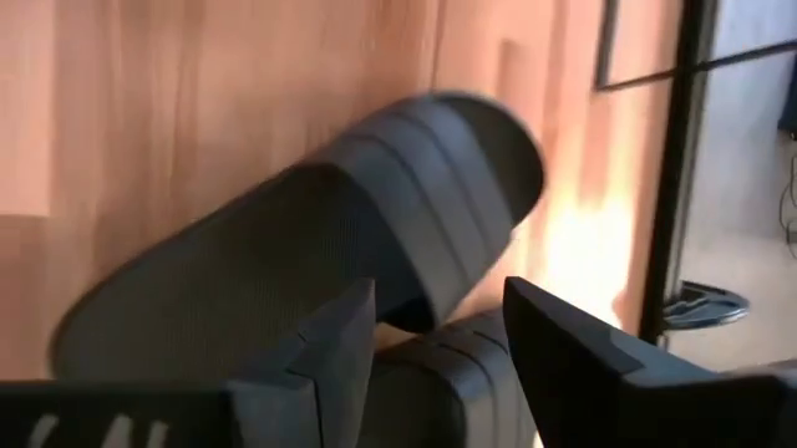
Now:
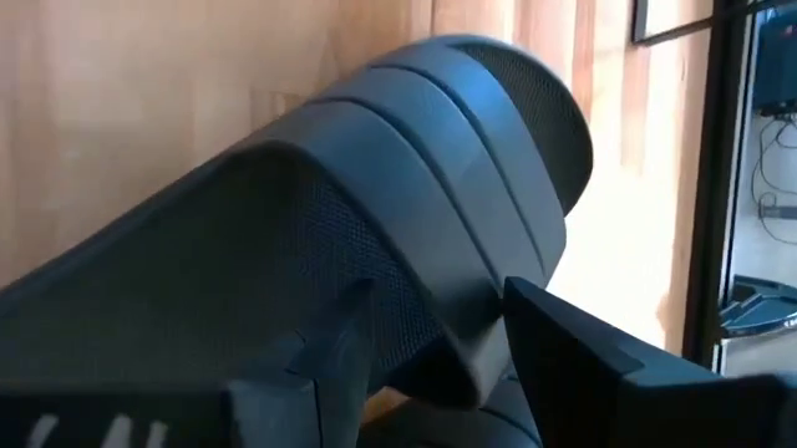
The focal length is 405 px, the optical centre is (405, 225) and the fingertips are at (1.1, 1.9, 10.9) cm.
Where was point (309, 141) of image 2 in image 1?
[348, 166]
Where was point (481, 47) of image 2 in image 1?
[463, 101]
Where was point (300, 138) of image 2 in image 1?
[342, 163]
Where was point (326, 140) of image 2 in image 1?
[358, 166]
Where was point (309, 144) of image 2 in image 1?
[348, 168]
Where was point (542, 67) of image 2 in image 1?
[508, 116]
